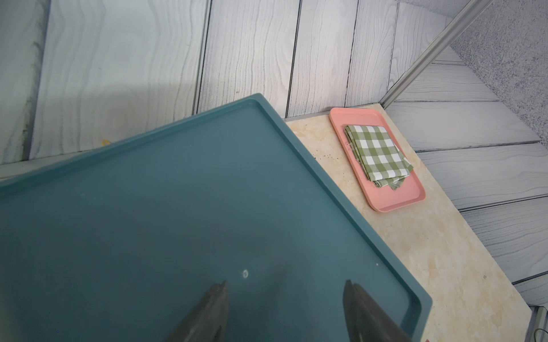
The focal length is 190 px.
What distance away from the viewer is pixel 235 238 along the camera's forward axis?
12.6 cm

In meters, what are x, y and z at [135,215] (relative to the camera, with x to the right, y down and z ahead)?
(-0.090, 0.020, 0.118)

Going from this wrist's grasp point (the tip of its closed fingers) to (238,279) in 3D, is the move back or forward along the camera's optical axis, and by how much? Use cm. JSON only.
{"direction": "forward", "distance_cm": 2.1}

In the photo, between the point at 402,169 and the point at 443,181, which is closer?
the point at 402,169

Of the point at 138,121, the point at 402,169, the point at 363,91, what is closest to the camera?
the point at 138,121

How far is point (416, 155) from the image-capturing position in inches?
24.74

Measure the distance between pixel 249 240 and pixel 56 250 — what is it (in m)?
0.102

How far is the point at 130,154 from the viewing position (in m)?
0.131

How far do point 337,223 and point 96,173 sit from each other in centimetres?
16.6

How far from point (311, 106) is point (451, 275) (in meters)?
0.528

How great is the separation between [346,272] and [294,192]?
63 mm

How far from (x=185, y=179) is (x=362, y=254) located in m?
0.137

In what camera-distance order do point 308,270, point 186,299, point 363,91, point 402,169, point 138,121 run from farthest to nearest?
1. point 363,91
2. point 402,169
3. point 138,121
4. point 308,270
5. point 186,299

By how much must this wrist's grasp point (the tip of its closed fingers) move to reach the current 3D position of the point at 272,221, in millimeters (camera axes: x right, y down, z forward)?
(-6, -23, 41)

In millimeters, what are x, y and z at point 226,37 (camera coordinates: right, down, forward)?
(-79, -196, 279)

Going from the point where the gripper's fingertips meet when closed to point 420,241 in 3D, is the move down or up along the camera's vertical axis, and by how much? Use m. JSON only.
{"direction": "down", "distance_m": 0.090}

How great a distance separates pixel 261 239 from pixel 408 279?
0.357 feet

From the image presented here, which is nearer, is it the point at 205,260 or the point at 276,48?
the point at 205,260

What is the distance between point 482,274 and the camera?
1.658ft

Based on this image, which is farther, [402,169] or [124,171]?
[402,169]

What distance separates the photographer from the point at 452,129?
1.953 ft

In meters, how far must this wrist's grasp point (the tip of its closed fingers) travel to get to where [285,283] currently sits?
0.028

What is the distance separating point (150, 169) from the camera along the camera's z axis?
0.131m

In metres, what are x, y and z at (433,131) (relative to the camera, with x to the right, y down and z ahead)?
(0.506, -0.156, 0.635)

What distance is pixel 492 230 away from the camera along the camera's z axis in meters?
0.585

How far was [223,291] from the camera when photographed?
0.287 ft

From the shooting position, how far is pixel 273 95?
0.420 metres
